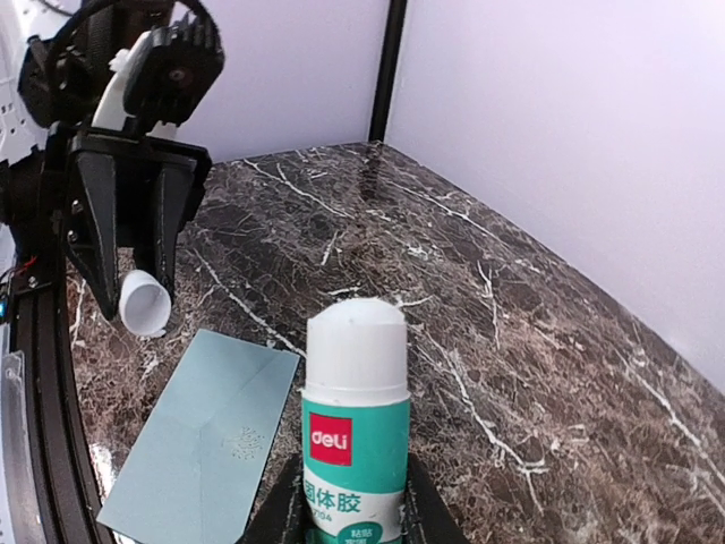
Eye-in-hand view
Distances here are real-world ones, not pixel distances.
Pixel (637, 22) lies at a distance from pixel (305, 340) of about 25.7 inches.
Pixel (288, 222) lies at a distance from pixel (510, 223) of about 15.6 inches.
Pixel (393, 304) lies at a distance from pixel (589, 91) of about 18.6 inches.
Measured from the camera, the farther of pixel (437, 20) and pixel (288, 222) is pixel (437, 20).
Looking through the camera, pixel (393, 304) is about 18.0 inches away.
The distance from the camera to pixel (305, 340) is 15.5 inches.
